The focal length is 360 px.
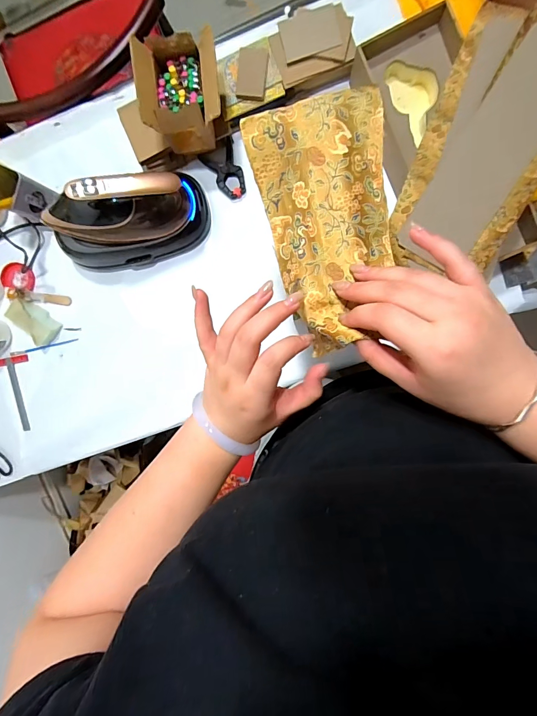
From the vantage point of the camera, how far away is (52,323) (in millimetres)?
780

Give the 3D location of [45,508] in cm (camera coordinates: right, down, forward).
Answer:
(-72.6, 49.0, 116.8)

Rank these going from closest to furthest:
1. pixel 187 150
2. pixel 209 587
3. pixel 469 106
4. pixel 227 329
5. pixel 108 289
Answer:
1. pixel 209 587
2. pixel 227 329
3. pixel 469 106
4. pixel 187 150
5. pixel 108 289

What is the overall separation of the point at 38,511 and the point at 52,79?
4.239 ft

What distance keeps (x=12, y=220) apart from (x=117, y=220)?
33.2 cm

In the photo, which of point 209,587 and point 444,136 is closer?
point 209,587

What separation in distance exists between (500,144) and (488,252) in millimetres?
182

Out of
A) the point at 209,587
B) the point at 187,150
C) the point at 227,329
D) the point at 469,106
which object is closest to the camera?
the point at 209,587

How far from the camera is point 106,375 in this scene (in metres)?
0.820

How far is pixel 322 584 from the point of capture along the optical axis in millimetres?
171

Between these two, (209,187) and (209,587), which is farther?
(209,187)

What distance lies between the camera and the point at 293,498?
211mm

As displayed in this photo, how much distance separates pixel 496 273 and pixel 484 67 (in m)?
0.348

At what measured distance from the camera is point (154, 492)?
34.0 cm

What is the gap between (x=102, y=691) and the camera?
0.148 metres

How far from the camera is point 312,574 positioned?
0.175 m

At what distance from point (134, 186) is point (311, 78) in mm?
393

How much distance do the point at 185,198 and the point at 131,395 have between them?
0.452m

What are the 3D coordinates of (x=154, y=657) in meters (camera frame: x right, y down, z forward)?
(-0.049, 0.130, 0.155)

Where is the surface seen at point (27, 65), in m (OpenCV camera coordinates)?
(-0.672, -0.816, 0.999)

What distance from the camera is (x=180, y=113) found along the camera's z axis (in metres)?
0.582

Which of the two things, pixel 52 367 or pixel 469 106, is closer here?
pixel 469 106

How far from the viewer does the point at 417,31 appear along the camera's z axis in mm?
615
